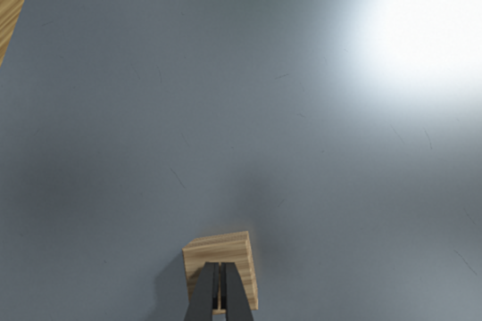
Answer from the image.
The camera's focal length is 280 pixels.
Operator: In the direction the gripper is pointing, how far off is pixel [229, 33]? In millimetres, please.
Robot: Around 59 millimetres to go.
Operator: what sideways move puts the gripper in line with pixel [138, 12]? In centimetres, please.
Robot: Probably 5.2 centimetres to the left.
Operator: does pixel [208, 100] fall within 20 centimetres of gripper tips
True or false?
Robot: true
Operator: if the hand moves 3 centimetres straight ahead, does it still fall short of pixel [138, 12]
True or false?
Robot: true
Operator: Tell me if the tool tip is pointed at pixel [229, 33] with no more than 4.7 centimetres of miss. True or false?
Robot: false
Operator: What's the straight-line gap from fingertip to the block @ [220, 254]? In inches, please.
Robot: Estimated at 0.2 inches.
